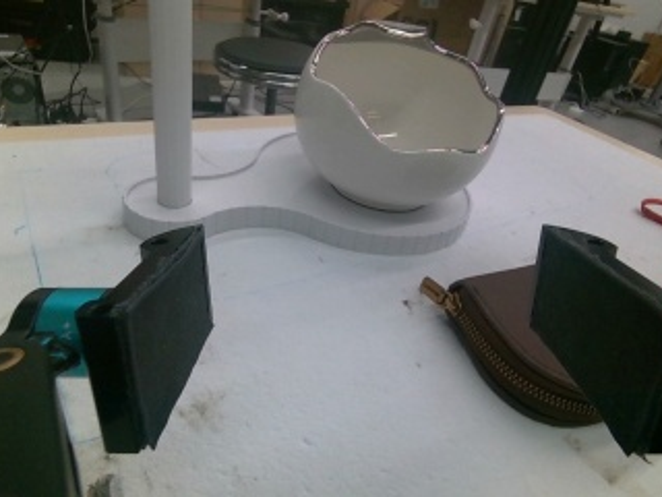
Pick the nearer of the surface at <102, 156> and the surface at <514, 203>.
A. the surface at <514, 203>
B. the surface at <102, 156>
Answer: B.
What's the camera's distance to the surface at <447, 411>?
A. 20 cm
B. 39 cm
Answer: A.
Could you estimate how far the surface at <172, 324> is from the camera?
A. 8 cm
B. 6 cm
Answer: A.
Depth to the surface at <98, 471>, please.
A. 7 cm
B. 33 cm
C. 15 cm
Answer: C.
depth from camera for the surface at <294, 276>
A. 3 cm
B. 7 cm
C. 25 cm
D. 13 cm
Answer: C.
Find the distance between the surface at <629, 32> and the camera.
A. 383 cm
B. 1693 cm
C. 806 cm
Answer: A.
